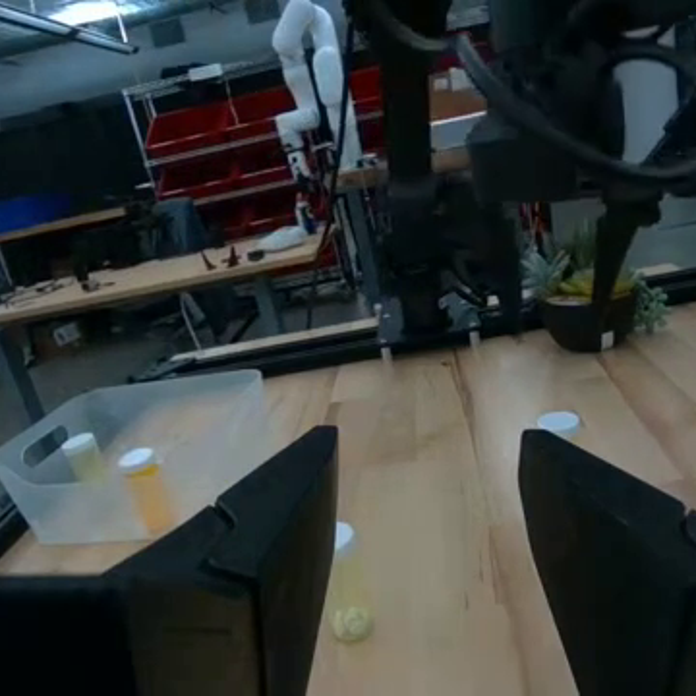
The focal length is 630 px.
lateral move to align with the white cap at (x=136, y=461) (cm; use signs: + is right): -19.5
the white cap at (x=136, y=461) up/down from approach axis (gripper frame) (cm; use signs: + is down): 17.8
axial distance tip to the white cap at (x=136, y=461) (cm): 31.3
